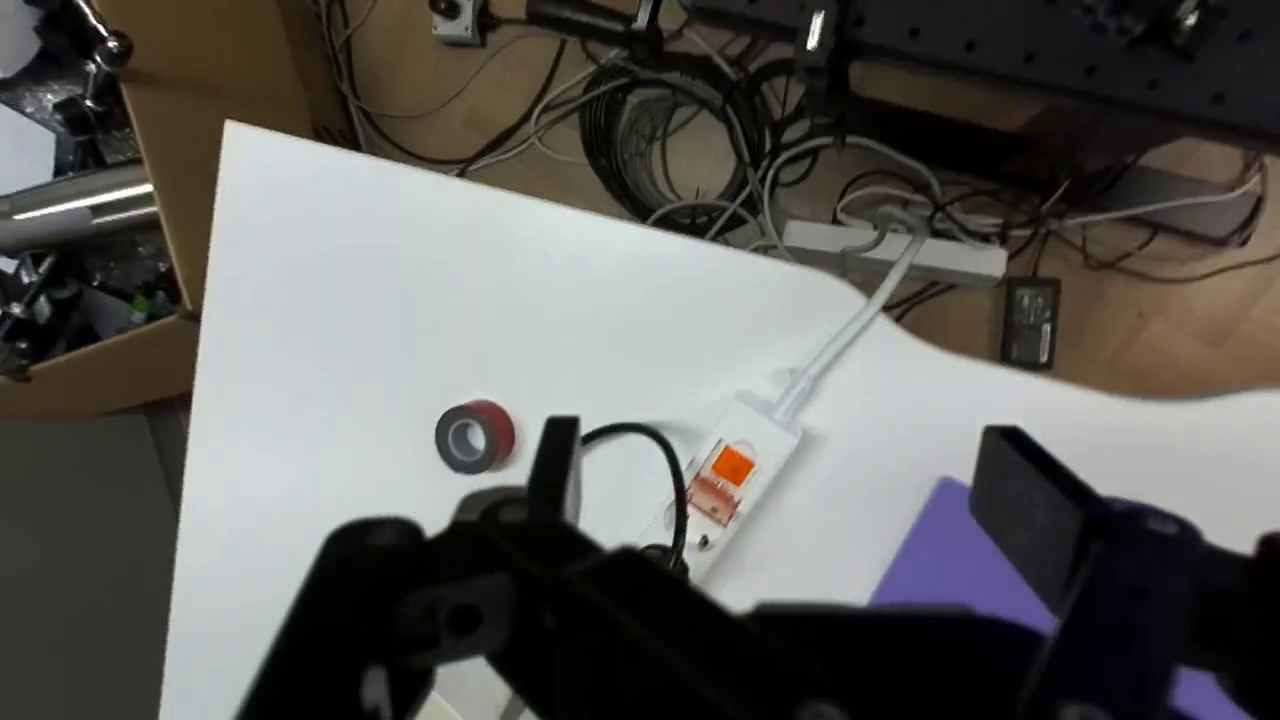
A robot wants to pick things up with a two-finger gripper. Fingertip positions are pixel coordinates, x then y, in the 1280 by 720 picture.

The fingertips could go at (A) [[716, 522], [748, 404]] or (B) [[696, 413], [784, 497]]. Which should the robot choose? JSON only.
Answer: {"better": "B", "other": "too_narrow"}

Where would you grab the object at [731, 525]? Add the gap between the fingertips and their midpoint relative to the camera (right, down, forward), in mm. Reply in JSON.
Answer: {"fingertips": [[700, 409], [764, 520]], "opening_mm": 85, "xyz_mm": [59, 67, 487]}

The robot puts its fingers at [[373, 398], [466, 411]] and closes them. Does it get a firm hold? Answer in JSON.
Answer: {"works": false, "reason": "finger_hits_object"}

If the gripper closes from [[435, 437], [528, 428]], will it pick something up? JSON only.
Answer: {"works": true}

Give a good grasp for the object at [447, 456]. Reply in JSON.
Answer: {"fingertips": [[459, 388], [503, 479]]}

